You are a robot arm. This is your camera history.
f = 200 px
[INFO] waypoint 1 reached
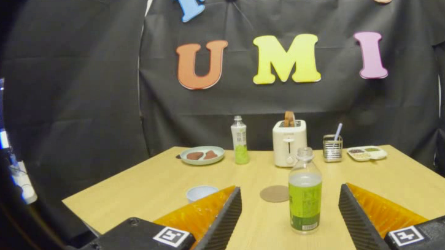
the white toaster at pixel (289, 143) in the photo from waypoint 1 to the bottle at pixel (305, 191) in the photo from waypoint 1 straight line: 38 centimeters
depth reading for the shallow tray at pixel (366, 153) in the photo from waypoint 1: 60 centimeters
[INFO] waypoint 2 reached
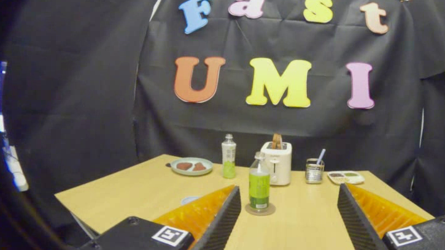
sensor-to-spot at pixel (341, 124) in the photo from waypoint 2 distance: 89 centimeters
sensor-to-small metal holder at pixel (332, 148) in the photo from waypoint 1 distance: 64 centimeters
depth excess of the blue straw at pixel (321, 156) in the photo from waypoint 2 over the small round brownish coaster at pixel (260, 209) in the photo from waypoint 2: 24 centimeters
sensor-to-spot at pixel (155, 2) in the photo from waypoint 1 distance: 113 centimeters
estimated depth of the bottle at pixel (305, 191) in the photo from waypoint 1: 29 centimeters
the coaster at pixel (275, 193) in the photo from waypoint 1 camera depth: 49 centimeters
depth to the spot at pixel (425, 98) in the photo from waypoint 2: 66 centimeters
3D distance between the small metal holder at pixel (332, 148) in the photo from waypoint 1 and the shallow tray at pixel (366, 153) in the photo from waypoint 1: 15 centimeters
